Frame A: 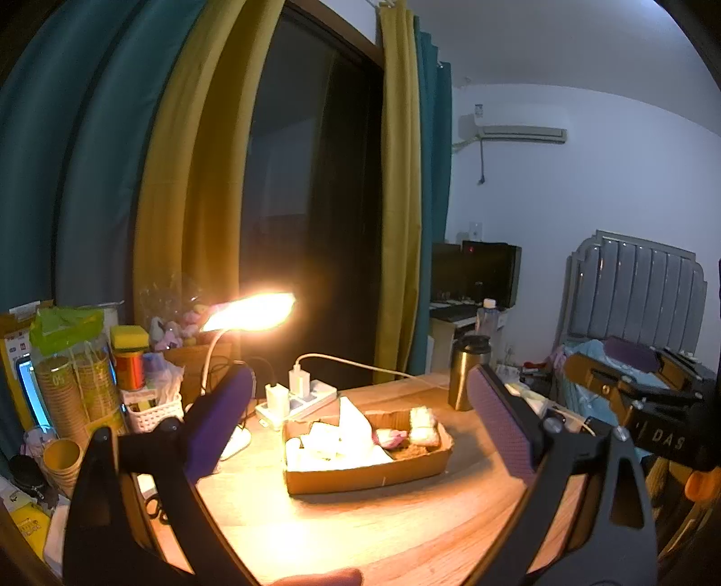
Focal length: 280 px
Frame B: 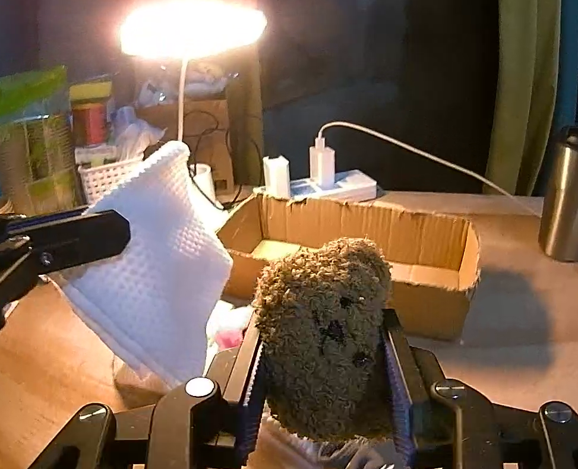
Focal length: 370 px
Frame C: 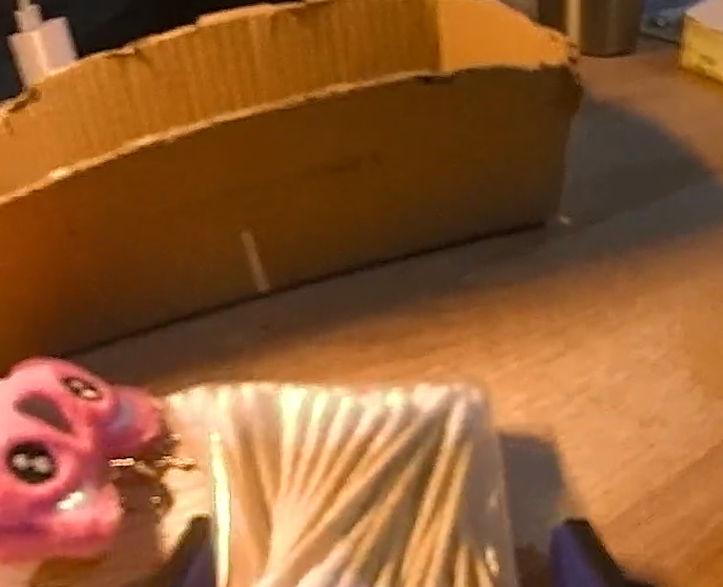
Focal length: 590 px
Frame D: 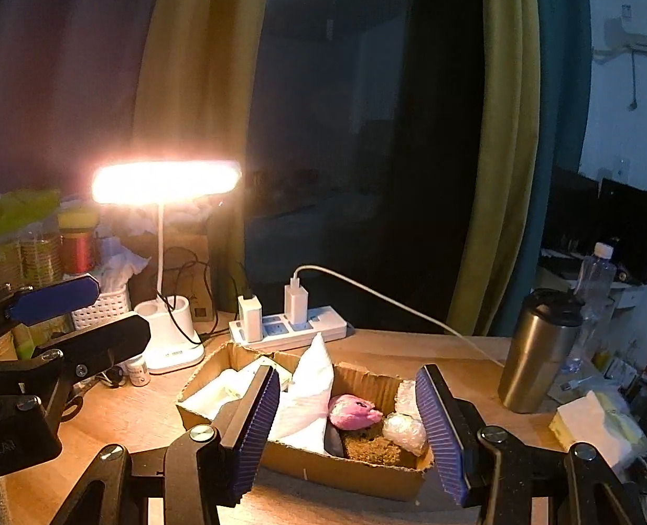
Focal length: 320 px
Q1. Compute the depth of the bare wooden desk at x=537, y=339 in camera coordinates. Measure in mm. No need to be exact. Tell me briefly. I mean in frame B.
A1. Looks like 282mm.

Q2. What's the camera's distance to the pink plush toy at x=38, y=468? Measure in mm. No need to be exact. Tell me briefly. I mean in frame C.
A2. Looks like 110mm.

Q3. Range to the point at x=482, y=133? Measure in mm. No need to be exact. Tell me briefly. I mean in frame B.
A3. 947mm or so.

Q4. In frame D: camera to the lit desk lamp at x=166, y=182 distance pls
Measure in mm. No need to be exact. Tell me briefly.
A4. 279mm, roughly.

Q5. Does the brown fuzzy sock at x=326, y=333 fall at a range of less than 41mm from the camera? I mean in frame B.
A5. No

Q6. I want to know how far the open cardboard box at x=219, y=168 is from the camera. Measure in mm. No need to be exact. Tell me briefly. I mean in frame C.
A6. Roughly 154mm.

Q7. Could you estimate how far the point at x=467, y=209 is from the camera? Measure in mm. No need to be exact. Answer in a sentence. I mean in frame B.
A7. It's roughly 519mm from the lens.

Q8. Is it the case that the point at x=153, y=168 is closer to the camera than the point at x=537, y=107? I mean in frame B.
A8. Yes

